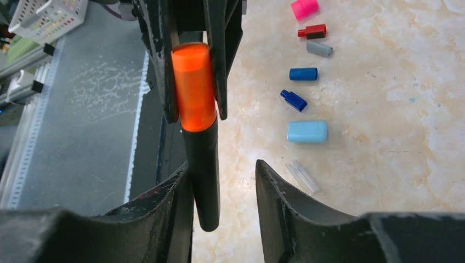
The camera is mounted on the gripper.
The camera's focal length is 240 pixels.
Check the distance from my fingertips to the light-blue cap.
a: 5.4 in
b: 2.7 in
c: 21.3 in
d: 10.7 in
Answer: a: 5.4 in
